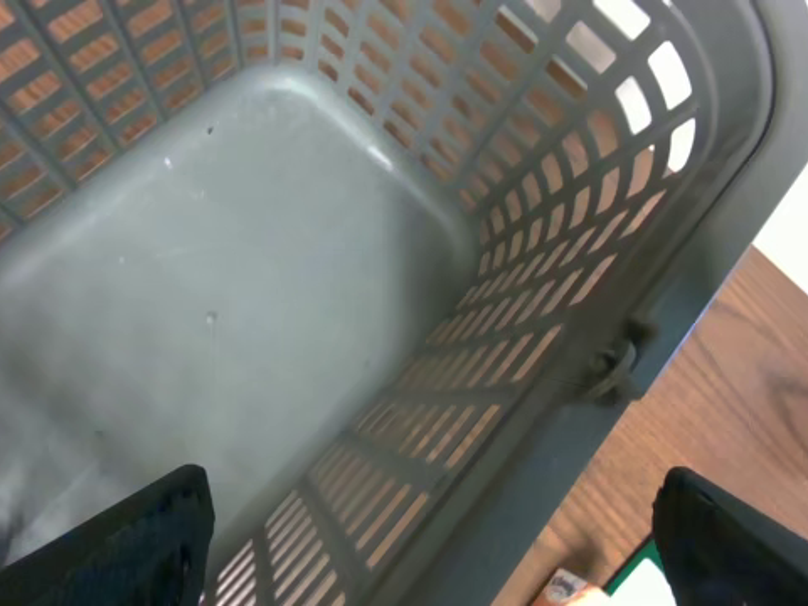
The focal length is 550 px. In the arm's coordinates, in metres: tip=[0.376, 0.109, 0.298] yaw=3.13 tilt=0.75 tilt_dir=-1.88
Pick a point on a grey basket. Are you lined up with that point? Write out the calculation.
Grey basket: pixel (349, 302)
Going straight down, the gripper lands at: (316, 459)
Offset right in the image: about 0.017 m
Offset up in the image: about 0.107 m
Image right, in the arm's axes = (cos(yaw), sin(yaw)) = (cos(3.13), sin(3.13)) = (-1.000, 0.012)
Image up, in the arm's axes = (-sin(yaw), cos(yaw)) = (-0.012, -1.000)
Move = offset right * image right + offset up * image up = 0.017 * (-1.000, 0.012) + 0.107 * (-0.012, -1.000) = (-0.018, -0.107) m
New position = tip + move = (0.376, 0.109) + (-0.018, -0.107) = (0.358, 0.002) m
Length of the move = sqrt((-0.018)^2 + (-0.107)^2) = 0.109 m
Lined up (within 0.02 m)? 0.109 >= 0.02, so no
